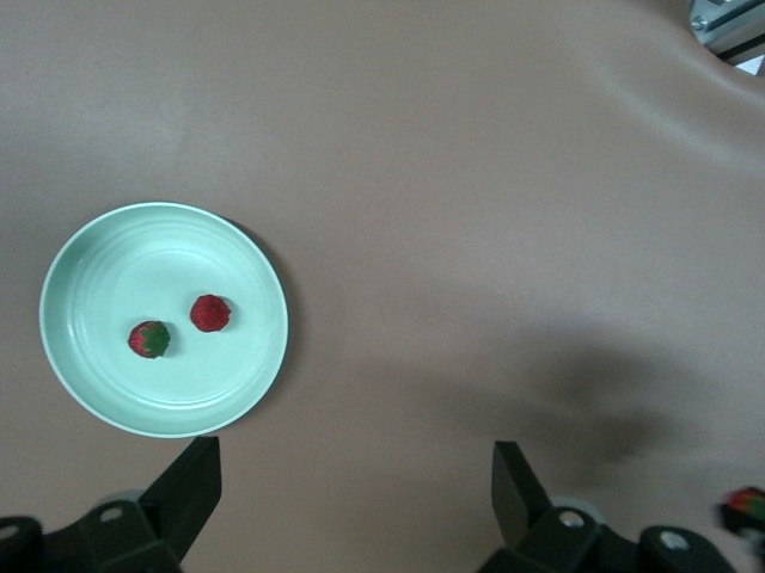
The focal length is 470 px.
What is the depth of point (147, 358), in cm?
40.1
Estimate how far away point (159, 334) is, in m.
0.382
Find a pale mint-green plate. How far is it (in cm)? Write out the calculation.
Location: (141, 262)
Endpoints: (40, 320), (287, 320)
Size in the image = 287 - 40 = 247 px
Real size: about 19.7 cm
Distance from the camera = focal length * real size / size in the image = 470 * 19.7 / 247 = 37.5 cm
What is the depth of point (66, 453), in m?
0.414
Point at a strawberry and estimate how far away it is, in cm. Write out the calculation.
Location: (150, 337)
Endpoints: (148, 321), (148, 357)
Size in the image = 357 - 321 = 36 px
Real size: about 2.9 cm
Distance from the camera = focal length * real size / size in the image = 470 * 2.9 / 36 = 37.9 cm
